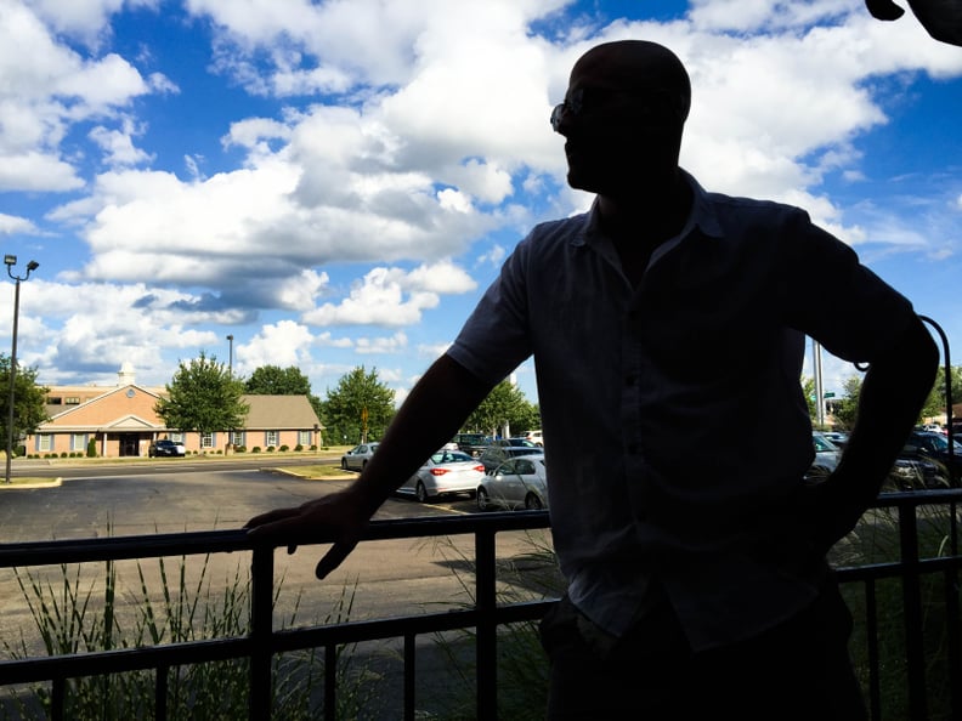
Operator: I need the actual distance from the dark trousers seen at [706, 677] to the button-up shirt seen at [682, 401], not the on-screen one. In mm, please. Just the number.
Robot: 374
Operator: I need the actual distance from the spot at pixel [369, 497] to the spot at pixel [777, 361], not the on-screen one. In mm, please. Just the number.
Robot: 626
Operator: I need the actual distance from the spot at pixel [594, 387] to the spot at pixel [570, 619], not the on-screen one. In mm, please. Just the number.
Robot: 329
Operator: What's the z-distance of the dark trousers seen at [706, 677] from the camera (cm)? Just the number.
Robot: 175.0
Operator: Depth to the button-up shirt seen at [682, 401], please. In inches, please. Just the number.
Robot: 70.0
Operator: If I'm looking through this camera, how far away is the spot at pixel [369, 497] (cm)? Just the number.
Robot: 193.0
